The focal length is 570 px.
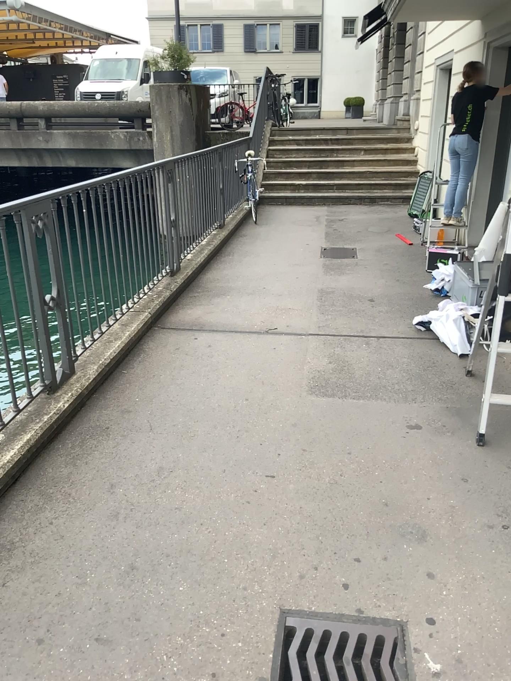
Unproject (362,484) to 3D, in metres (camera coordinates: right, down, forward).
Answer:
(0.47, 0.66, 2.49)

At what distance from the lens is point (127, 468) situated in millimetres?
2607

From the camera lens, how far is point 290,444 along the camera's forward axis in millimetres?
2789

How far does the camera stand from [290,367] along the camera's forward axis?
362cm

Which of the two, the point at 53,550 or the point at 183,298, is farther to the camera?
the point at 183,298

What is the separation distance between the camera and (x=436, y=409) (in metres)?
3.08

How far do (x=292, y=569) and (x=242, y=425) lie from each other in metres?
1.00

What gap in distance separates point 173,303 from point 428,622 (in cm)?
343

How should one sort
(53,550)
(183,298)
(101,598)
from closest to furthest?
(101,598), (53,550), (183,298)

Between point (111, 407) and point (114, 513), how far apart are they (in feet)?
2.98

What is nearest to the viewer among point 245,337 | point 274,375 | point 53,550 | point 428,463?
point 53,550

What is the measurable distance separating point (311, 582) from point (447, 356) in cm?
218

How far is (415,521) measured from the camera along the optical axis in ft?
7.43

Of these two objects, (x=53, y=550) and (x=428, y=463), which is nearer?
(x=53, y=550)

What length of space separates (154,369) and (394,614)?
2157 mm

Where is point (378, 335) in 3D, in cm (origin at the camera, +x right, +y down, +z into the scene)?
(90, 2, 412)

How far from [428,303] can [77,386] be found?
2.99 meters

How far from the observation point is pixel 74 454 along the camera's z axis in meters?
2.70

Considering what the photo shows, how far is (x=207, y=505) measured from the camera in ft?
7.75

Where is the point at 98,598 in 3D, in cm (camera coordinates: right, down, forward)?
(-53, 90, 191)

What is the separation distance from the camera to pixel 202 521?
7.45ft

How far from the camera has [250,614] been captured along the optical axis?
6.13ft

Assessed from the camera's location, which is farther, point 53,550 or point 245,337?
point 245,337
